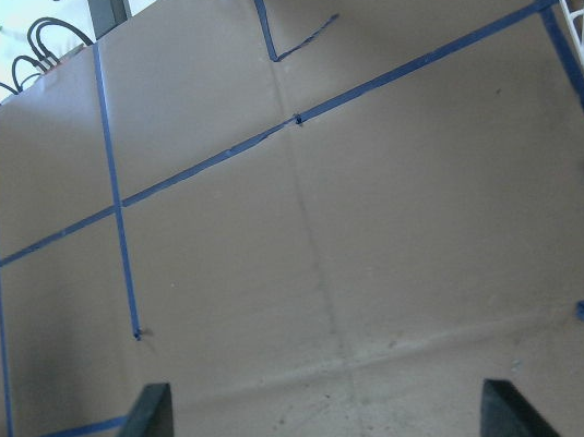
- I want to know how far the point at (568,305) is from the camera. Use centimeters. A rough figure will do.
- 37 cm.
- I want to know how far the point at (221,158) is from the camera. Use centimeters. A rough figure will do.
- 55 cm.
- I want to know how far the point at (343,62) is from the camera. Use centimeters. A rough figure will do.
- 49 cm.
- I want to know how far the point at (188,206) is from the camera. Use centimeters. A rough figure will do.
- 56 cm.
